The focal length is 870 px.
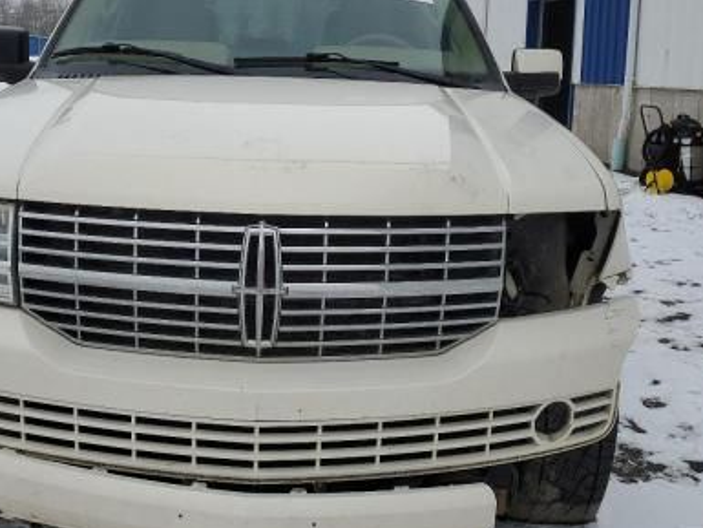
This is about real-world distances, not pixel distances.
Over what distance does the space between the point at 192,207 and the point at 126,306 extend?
0.28 m

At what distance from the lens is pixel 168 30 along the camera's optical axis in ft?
10.5

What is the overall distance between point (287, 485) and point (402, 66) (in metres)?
1.70

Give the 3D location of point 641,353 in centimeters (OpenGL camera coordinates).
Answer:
(137, -42, -432)

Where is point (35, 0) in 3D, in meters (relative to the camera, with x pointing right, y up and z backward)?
(-26.03, 21.72, -69.21)

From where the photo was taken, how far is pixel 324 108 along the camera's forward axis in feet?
7.94

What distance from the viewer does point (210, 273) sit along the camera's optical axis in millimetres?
1925

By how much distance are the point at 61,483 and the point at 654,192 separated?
8.17 metres

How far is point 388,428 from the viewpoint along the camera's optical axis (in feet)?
6.48

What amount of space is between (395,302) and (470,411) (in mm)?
296

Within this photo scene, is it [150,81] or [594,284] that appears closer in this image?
[594,284]

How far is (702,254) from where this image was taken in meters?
6.46

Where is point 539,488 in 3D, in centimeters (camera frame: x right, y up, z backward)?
(50, -60, -244)

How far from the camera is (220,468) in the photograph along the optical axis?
1.92 metres

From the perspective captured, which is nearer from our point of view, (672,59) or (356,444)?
(356,444)

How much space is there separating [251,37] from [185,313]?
1.56 metres

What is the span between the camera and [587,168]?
237cm

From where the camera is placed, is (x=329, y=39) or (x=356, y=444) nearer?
(x=356, y=444)

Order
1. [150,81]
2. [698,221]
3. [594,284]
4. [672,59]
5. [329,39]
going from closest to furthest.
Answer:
[594,284], [150,81], [329,39], [698,221], [672,59]

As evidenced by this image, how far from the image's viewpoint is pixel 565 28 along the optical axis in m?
14.7

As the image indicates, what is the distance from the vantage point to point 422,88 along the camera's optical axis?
2.91 meters

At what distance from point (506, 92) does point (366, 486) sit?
1.68 metres

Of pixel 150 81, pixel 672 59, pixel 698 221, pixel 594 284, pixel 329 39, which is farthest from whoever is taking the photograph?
pixel 672 59
